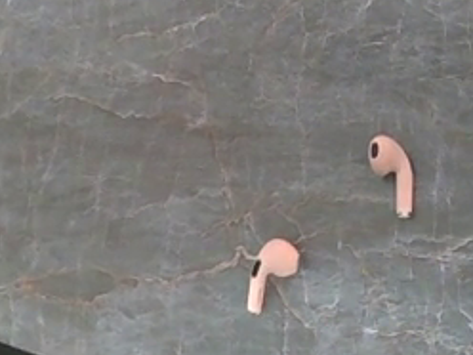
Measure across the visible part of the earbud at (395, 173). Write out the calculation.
Physical span ≈ 3.2 cm
Opposite edges: (377, 136), (413, 209)
Apparent span = √((413 − 377)² + (209 − 136)²) = 81 px
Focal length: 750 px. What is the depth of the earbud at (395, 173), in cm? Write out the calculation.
Depth = focal length × physical span ÷ apparent span = 750 × 3.2 ÷ 81 = 29.6 cm
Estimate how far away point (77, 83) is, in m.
0.393
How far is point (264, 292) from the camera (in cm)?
30.6
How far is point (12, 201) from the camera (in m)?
0.396
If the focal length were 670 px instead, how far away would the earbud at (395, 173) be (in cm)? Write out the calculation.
Depth = focal length × physical span ÷ apparent span = 670 × 3.2 ÷ 81 = 26.5 cm
